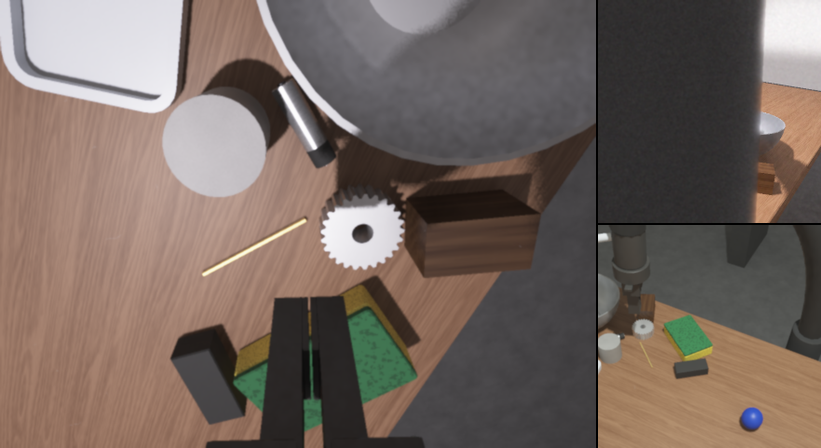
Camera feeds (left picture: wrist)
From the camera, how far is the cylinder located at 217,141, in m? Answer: The camera is 0.178 m from the cylinder located at 217,141.
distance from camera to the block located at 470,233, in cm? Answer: About 20.8 cm.
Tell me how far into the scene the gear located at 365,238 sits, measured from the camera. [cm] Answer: Roughly 23.7 cm.
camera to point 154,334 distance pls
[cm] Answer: The depth is 28.2 cm.
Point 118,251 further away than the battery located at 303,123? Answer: yes
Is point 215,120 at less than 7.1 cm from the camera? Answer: no
